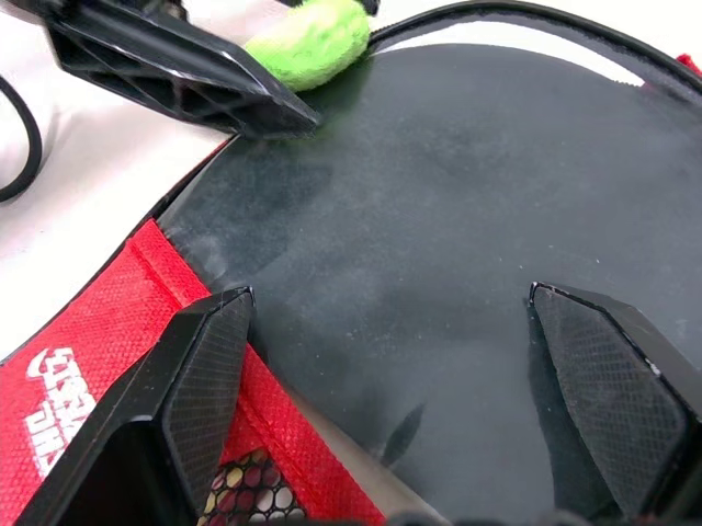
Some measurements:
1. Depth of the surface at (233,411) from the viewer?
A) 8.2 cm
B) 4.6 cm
A
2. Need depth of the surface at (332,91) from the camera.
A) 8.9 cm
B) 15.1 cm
B
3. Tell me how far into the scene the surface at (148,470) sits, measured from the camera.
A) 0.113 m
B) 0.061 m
B
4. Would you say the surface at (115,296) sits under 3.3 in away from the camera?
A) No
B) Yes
A
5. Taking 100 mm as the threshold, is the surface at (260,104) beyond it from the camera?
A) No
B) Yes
B
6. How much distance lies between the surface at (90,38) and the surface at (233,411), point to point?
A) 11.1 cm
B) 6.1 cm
A
